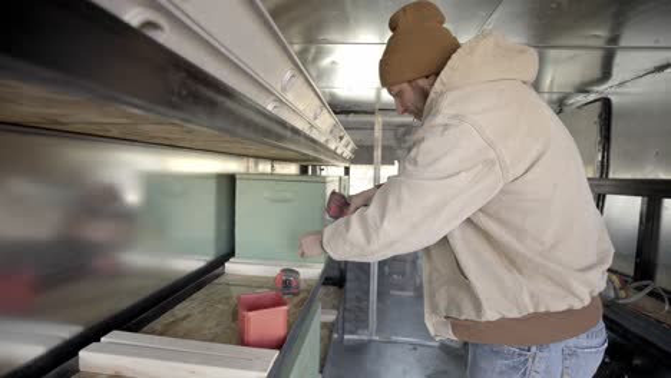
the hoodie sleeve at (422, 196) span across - 19.1 cm.
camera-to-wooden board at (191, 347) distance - 105.6 cm.
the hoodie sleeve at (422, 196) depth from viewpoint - 103.0 cm.
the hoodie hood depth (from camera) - 109.6 cm.
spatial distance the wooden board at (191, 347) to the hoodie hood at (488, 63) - 106.2 cm.
